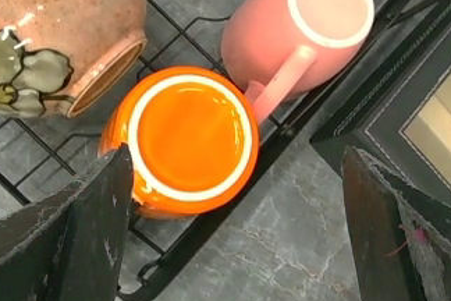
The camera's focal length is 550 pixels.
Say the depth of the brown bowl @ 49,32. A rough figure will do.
0.27 meters
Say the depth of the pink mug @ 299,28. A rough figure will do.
0.32 meters
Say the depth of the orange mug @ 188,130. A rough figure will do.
0.30 meters
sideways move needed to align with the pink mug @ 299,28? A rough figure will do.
right: 0.04 meters
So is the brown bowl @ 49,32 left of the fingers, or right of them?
left
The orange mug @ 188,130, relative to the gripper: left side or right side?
left
